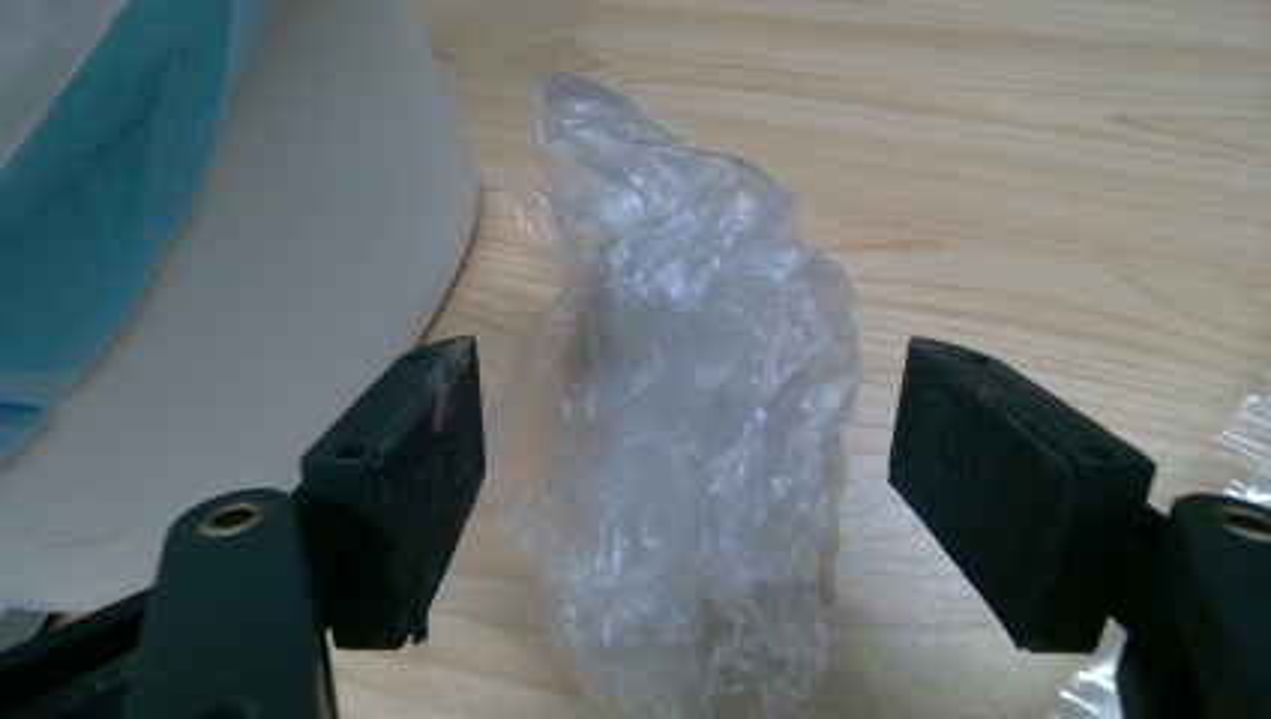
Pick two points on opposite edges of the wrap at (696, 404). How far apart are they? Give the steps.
True size ≈ 8.5 cm
Edge pixels: (511, 385), (848, 420)
Size in pixels = √((848 − 511)² + (420 − 385)²) = 339 px
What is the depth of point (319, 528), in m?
0.069
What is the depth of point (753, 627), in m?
0.112
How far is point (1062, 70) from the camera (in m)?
0.208
